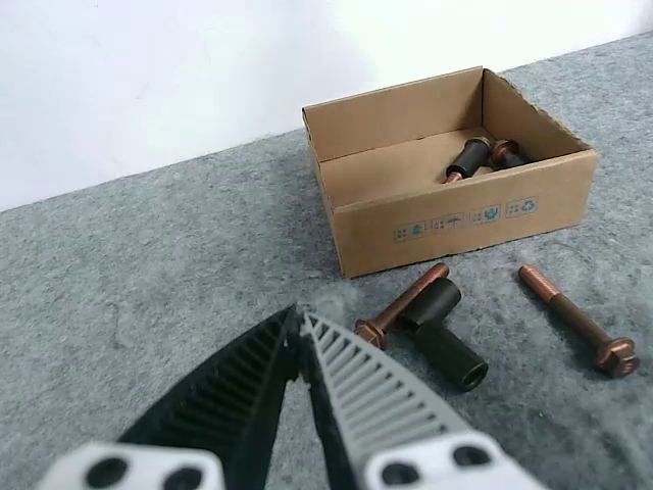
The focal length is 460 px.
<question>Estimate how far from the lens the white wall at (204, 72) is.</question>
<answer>Approx. 0.411 m.</answer>
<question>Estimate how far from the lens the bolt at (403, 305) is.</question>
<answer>Approx. 0.248 m.</answer>
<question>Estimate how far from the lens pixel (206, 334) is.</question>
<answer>Approx. 0.273 m.</answer>
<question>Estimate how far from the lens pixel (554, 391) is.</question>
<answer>Approx. 0.208 m.</answer>
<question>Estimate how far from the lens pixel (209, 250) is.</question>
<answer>Approx. 0.334 m.</answer>
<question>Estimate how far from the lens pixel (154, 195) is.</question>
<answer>Approx. 0.410 m.</answer>
